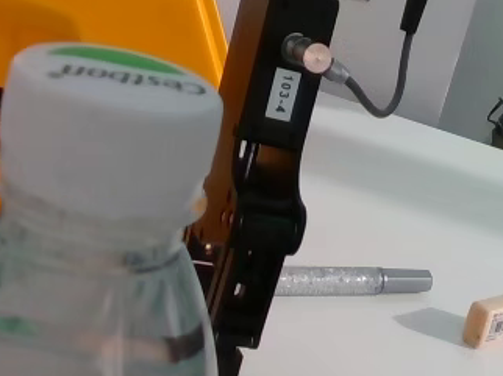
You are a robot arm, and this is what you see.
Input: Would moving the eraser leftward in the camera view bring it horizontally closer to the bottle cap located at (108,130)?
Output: yes
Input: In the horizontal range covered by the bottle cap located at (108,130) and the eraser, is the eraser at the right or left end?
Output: right
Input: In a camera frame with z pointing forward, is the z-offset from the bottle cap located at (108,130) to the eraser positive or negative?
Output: positive
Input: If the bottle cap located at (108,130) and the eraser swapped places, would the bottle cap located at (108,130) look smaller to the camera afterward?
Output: yes
